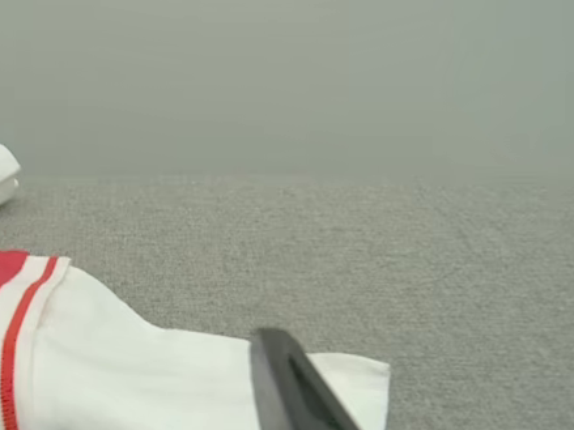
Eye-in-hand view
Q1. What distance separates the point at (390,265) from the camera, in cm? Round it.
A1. 29 cm.

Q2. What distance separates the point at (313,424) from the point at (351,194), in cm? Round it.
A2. I get 27 cm.

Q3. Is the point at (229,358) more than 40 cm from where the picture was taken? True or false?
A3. false

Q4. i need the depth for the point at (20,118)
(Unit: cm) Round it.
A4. Estimated at 59 cm.

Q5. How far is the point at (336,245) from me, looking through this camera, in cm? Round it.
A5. It's about 30 cm away.

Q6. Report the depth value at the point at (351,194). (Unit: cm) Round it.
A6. About 36 cm from the camera.

